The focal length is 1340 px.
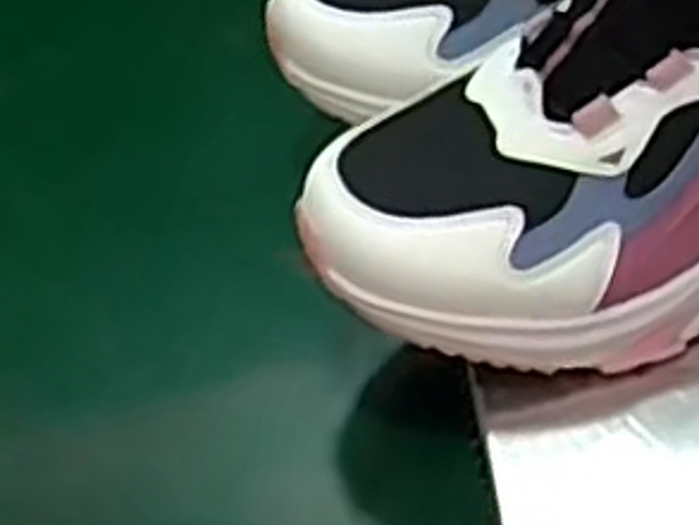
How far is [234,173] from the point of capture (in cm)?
56.7

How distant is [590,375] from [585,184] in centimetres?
6.3

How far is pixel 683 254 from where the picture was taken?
16.05 inches

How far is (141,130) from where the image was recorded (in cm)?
59.9

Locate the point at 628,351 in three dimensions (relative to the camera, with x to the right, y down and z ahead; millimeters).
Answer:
(90, 29, 420)

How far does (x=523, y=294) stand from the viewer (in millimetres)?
404

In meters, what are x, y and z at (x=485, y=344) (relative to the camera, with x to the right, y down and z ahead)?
(0.043, 0.026, 0.413)

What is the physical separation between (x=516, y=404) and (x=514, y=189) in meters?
0.069

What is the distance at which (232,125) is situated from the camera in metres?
0.587

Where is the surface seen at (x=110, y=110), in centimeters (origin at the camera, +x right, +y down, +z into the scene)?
(-10.4, -6.7, 61.2)

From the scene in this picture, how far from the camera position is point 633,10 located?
0.394m

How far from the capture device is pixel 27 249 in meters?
0.562

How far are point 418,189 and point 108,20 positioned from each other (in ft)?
0.960

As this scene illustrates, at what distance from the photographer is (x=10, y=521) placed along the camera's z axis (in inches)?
18.80

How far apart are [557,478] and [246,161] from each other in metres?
0.224

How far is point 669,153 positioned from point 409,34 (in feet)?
0.396

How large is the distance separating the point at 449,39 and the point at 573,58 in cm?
8.1

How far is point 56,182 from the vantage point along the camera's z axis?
586mm
